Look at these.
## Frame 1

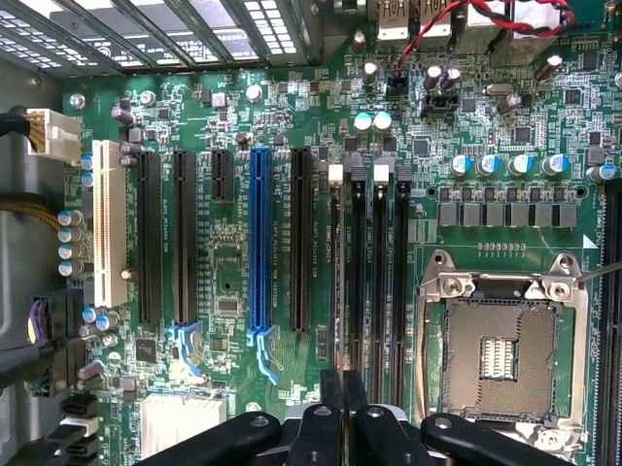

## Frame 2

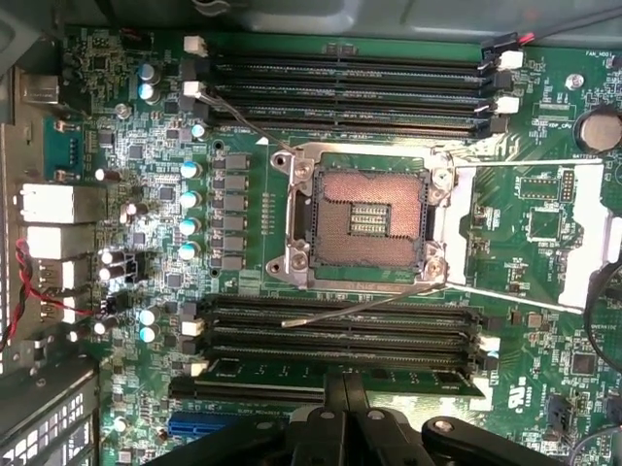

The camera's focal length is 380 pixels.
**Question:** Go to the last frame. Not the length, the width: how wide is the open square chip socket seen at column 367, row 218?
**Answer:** 8.7 cm

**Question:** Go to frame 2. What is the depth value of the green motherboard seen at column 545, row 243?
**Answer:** 20.1 cm

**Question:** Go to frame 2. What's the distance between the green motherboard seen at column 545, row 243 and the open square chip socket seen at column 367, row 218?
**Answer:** 9.5 cm

